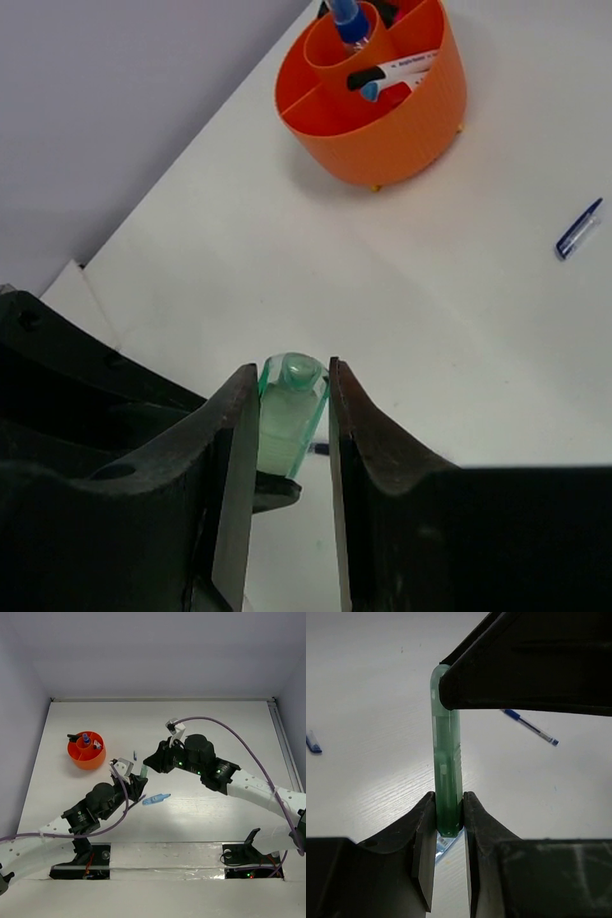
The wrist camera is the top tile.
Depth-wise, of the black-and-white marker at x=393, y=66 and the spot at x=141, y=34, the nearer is the black-and-white marker at x=393, y=66.
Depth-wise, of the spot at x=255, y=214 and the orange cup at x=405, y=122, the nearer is the orange cup at x=405, y=122.
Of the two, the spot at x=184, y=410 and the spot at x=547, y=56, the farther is the spot at x=547, y=56.
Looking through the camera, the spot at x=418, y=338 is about 0.387 meters away.
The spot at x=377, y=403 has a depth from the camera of 0.385 meters.
